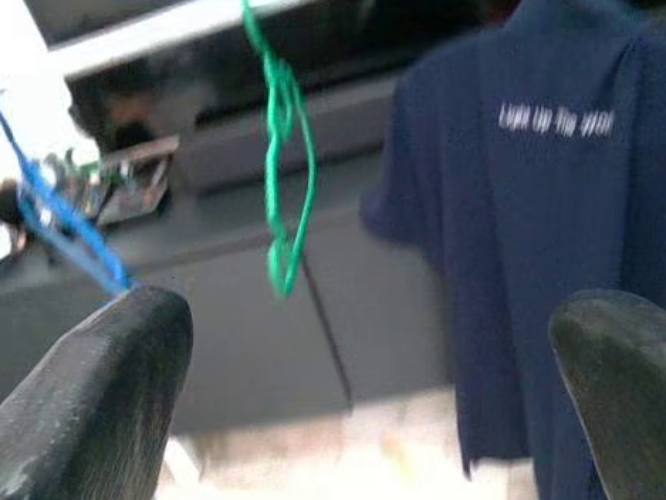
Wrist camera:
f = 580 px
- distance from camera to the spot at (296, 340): 82.6cm
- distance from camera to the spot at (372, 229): 67.7cm
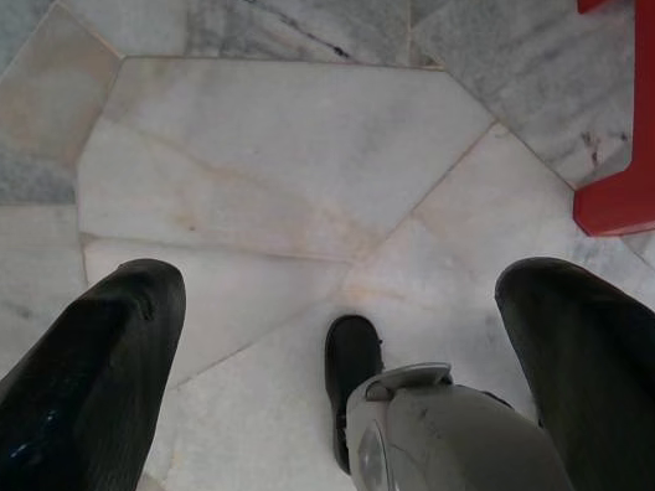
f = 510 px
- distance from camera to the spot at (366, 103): 64.5cm
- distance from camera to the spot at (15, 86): 63.0cm
